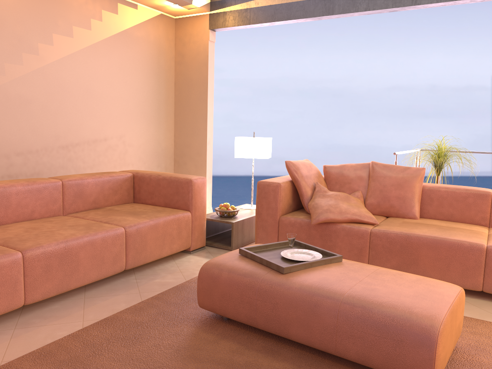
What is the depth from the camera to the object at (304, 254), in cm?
247.5
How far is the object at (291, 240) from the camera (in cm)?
266.0
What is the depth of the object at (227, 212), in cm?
404.4
